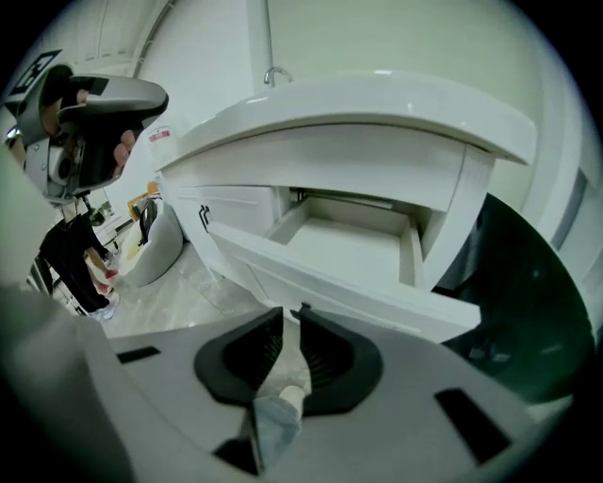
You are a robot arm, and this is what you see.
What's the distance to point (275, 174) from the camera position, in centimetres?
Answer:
23.6
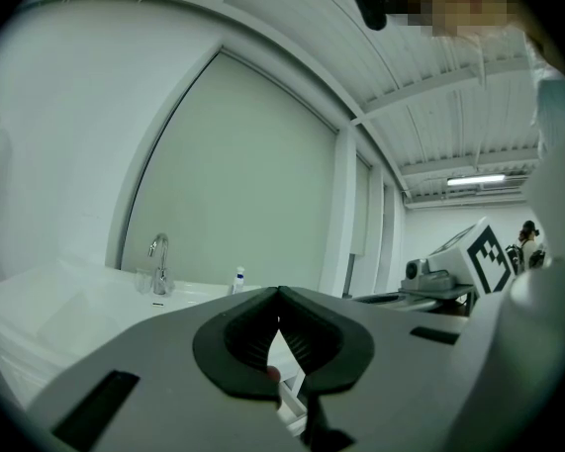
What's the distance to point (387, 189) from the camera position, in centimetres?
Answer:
282.5
